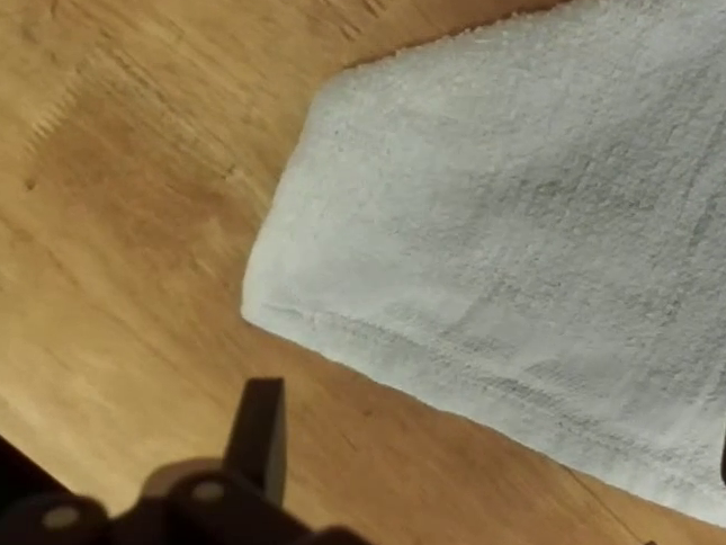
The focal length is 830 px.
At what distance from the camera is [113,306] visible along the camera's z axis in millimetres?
280

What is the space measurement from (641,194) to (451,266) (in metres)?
0.061

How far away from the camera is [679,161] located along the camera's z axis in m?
0.247

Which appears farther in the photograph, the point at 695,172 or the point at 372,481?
the point at 372,481

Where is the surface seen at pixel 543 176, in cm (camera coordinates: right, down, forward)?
(5.4, -2.9, 25.2)

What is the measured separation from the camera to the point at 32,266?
27.8cm

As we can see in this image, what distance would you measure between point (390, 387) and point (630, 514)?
3.79 inches

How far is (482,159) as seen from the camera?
251 mm

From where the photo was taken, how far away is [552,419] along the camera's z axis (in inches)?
11.01

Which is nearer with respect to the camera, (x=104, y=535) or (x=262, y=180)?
(x=104, y=535)

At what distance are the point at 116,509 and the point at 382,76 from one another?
189 millimetres

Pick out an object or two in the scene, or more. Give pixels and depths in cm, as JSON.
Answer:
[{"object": "towel", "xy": [588, 210], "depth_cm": 25.5}]

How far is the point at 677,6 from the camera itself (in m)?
0.229

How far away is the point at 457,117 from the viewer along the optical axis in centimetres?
24.5

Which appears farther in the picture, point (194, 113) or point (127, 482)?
point (127, 482)

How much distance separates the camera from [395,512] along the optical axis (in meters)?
0.297

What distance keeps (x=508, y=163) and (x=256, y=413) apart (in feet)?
0.463

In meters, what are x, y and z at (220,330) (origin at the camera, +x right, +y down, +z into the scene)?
(-0.048, 0.020, 0.278)
